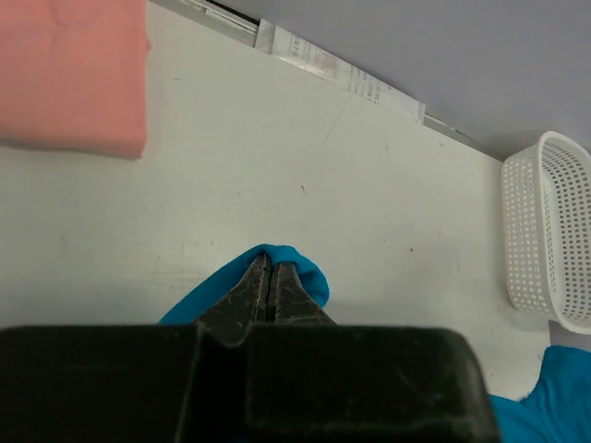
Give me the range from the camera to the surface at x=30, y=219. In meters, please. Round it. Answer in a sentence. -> From the look of it, the surface at x=30, y=219 is 0.32 m from the camera.
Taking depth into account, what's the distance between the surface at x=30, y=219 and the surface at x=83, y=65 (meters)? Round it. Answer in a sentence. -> Between the surface at x=30, y=219 and the surface at x=83, y=65, the distance is 0.15 m.
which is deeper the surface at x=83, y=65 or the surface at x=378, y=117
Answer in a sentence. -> Between the surface at x=83, y=65 and the surface at x=378, y=117, the more distant from the lens is the surface at x=378, y=117.
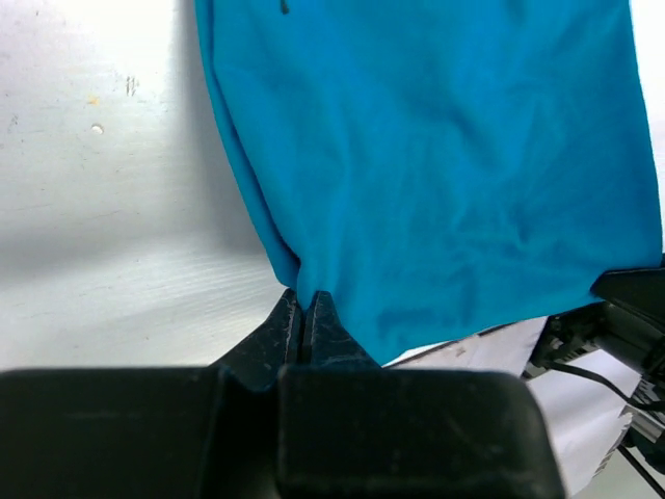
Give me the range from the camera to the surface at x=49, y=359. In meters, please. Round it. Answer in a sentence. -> From the look of it, the surface at x=49, y=359 is 0.18 m from the camera.
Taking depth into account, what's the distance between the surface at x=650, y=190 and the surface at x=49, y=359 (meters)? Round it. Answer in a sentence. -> Between the surface at x=650, y=190 and the surface at x=49, y=359, the distance is 0.29 m.
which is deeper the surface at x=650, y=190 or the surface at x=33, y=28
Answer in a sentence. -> Between the surface at x=650, y=190 and the surface at x=33, y=28, the more distant from the lens is the surface at x=650, y=190.
